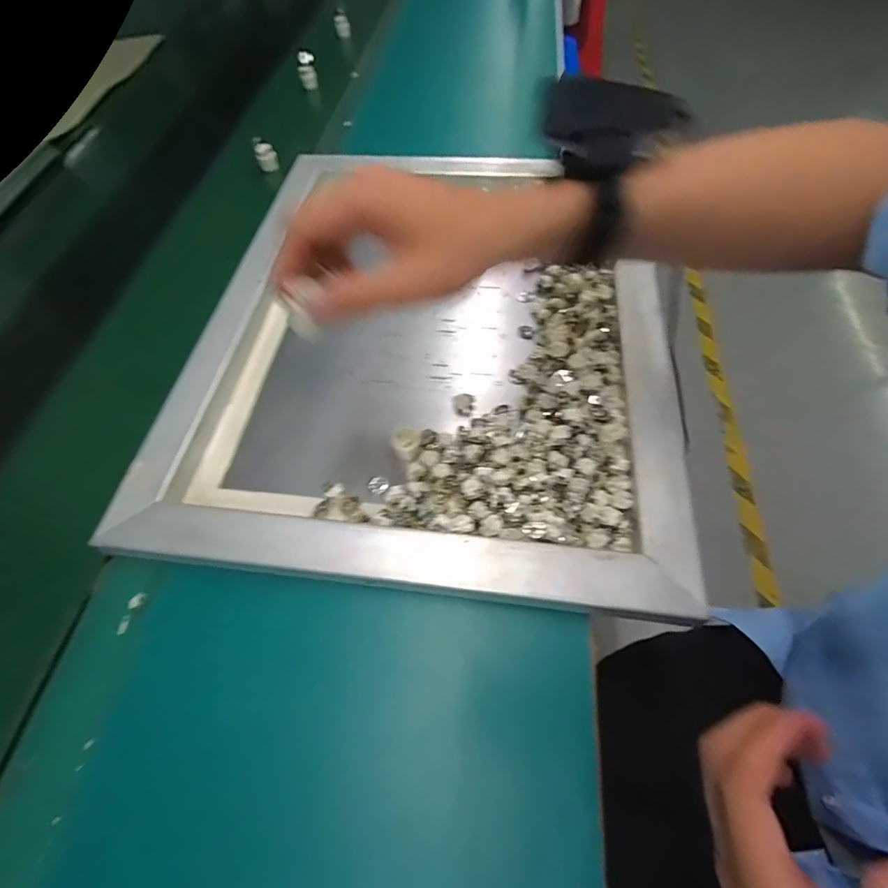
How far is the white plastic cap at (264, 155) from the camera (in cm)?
61.2
